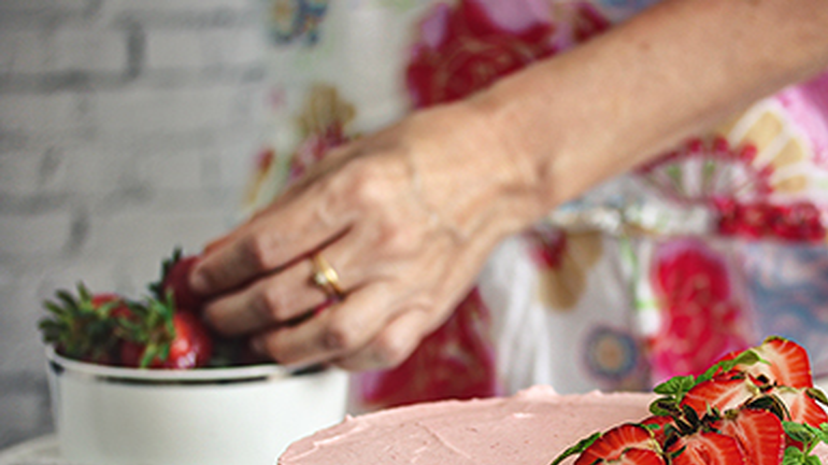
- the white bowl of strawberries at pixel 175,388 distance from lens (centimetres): 94.7
